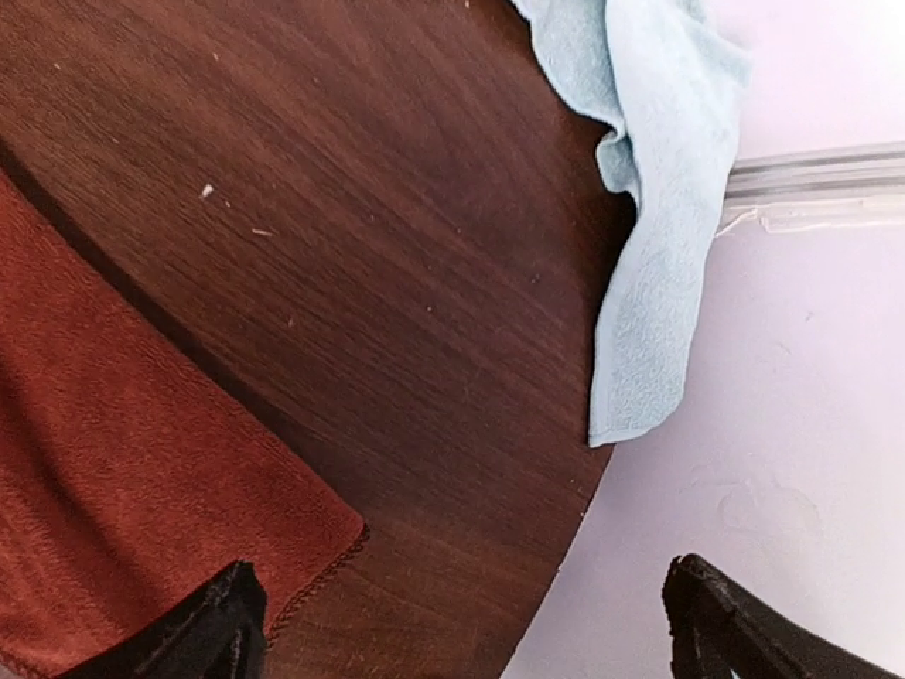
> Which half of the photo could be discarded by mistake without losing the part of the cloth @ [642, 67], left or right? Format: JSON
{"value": "left"}
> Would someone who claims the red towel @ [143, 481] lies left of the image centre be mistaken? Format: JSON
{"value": "no"}
